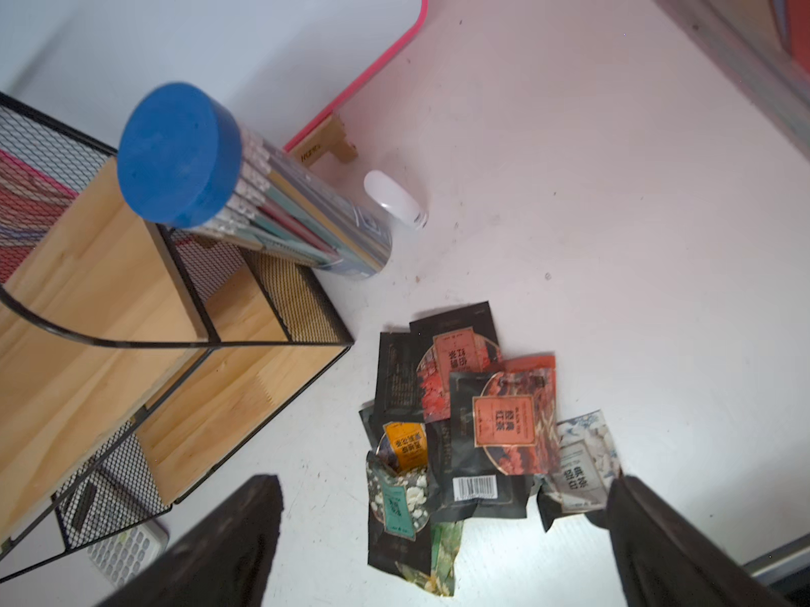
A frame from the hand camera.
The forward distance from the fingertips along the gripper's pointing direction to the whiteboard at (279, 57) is 0.285 metres.
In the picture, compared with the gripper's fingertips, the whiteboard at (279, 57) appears higher.
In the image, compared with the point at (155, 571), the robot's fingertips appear higher.
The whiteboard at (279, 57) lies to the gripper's left.
